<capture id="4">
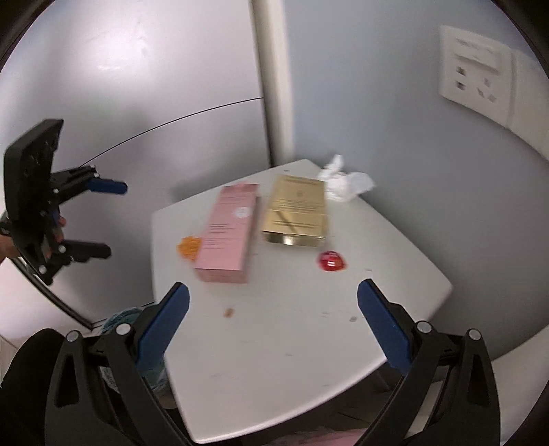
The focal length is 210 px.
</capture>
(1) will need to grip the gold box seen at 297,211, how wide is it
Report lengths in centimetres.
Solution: Around 7.7 cm
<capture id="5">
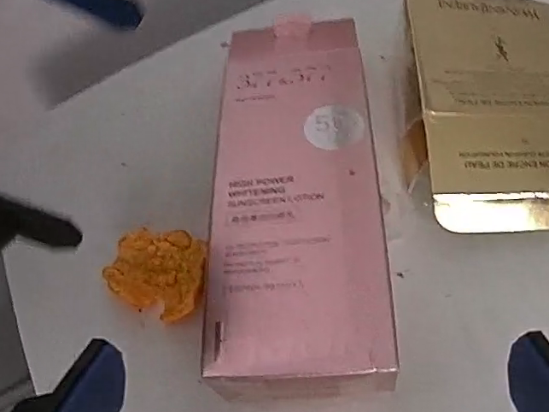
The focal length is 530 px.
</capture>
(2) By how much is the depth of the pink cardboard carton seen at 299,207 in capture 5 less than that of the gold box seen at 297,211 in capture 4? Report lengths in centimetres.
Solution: 8.9 cm
